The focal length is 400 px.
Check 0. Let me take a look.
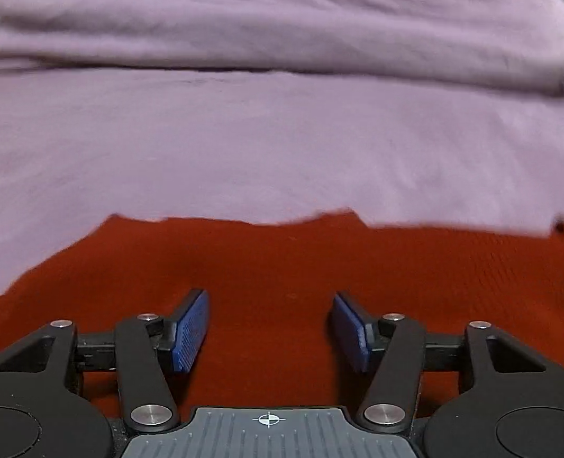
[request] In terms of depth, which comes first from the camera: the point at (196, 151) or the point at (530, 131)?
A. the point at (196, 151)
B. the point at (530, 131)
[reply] A. the point at (196, 151)
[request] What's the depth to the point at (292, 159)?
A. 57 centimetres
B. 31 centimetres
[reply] B. 31 centimetres
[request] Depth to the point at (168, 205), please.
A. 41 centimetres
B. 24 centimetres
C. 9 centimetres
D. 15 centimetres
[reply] B. 24 centimetres
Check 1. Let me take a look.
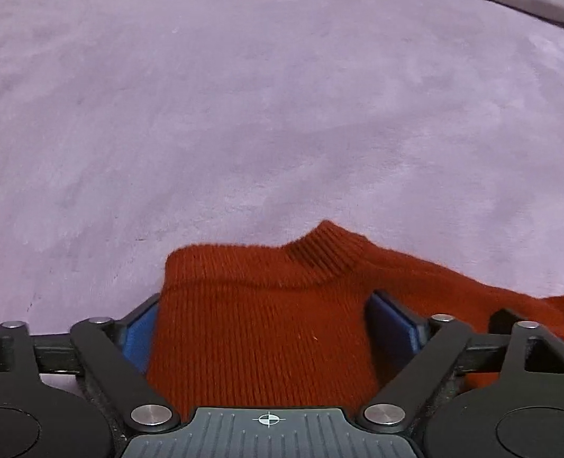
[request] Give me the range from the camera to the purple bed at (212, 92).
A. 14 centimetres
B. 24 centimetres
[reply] B. 24 centimetres
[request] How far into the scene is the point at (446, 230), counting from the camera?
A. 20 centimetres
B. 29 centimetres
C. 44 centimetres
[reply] A. 20 centimetres
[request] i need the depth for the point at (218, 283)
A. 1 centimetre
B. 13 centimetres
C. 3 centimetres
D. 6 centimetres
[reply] B. 13 centimetres
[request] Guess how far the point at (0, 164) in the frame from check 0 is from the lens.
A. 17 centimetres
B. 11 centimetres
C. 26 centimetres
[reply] C. 26 centimetres
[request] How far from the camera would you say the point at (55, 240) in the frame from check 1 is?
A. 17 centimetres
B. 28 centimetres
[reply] A. 17 centimetres
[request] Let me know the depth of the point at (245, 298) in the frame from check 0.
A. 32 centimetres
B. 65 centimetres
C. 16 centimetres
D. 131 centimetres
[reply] C. 16 centimetres
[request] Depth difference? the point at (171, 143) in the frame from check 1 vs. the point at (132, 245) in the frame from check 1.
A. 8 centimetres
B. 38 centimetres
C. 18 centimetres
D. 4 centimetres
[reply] D. 4 centimetres
